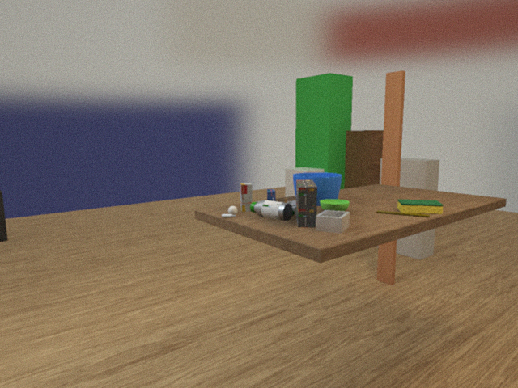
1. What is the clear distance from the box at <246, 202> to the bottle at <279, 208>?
0.041 meters
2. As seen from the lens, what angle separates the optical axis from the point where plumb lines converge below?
81°
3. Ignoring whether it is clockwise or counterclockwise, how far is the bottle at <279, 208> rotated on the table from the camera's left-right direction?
38°
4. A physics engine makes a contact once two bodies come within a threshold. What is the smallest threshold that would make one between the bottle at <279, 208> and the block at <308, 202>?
0.011 meters
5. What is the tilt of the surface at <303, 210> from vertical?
0°
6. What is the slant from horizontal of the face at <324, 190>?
81°
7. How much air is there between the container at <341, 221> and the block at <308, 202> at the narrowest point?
0.007 meters
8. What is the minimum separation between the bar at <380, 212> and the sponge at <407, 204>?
0.014 meters
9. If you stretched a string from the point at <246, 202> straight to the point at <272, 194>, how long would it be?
0.135 meters
